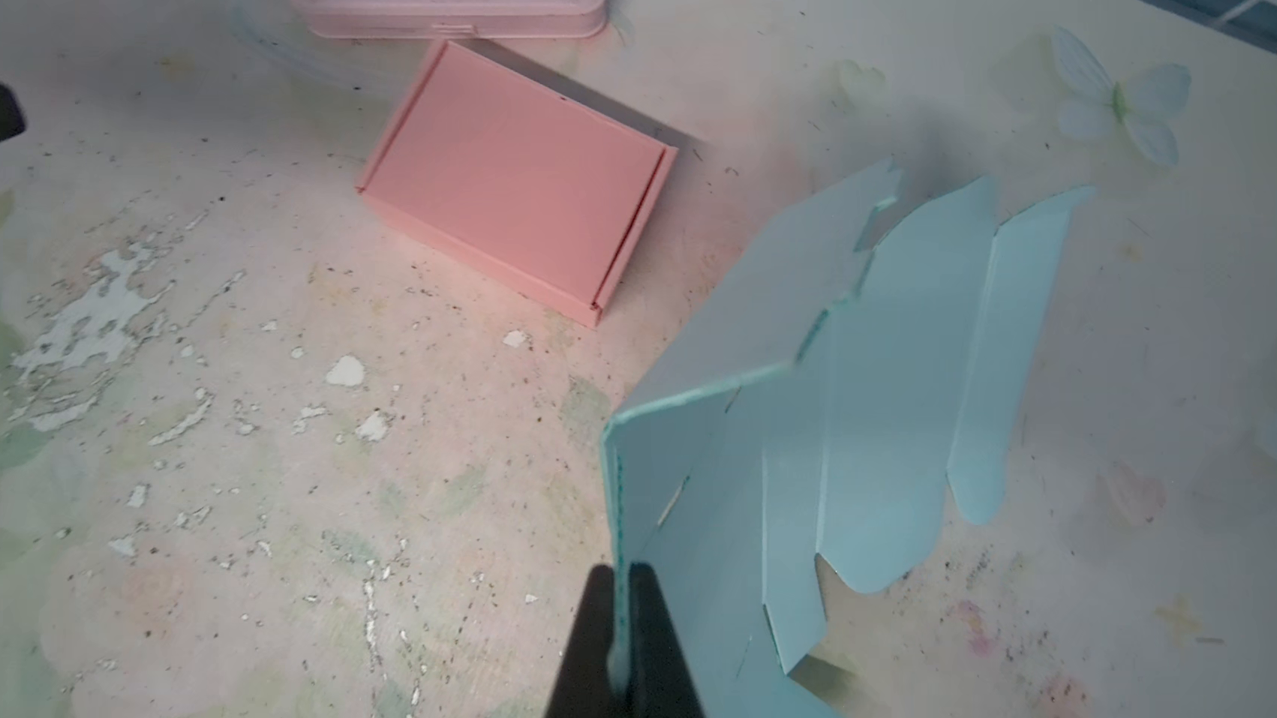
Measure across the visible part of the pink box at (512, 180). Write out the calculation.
Physical span ~ 15.7 cm
Edge pixels: (390, 122), (637, 240)
Span in pixels = sqrt((637 - 390)**2 + (240 - 122)**2) = 274 px
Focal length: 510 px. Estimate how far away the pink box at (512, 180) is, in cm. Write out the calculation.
Depth = focal length * physical span / span in pixels = 510 * 15.7 / 274 = 29.2 cm
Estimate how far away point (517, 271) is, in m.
0.282
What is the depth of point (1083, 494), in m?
0.308
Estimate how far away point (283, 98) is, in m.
0.339
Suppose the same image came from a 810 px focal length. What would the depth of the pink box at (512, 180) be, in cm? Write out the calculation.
Depth = focal length * physical span / span in pixels = 810 * 15.7 / 274 = 46.4 cm
